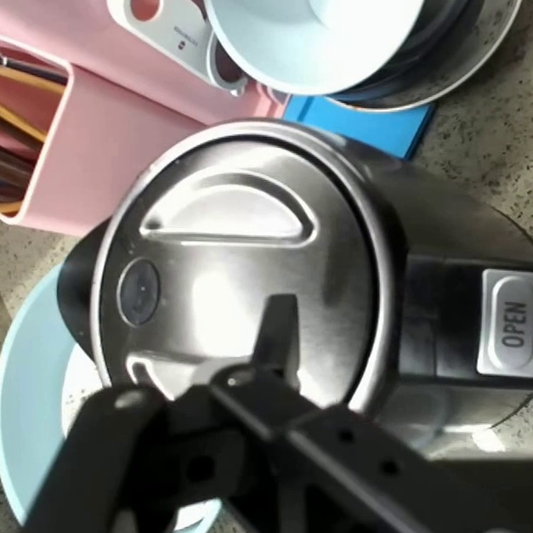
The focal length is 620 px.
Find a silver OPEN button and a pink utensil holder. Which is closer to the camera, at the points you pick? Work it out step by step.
Silver OPEN button: pixel (513, 323), depth ≈ 16.9 cm
Pink utensil holder: pixel (94, 148), depth ≈ 37.0 cm
Comparison: 16.9 < 37.0
Answer: silver OPEN button
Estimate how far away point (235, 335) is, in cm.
18.8
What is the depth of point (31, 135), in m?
0.368
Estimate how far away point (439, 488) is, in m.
0.080
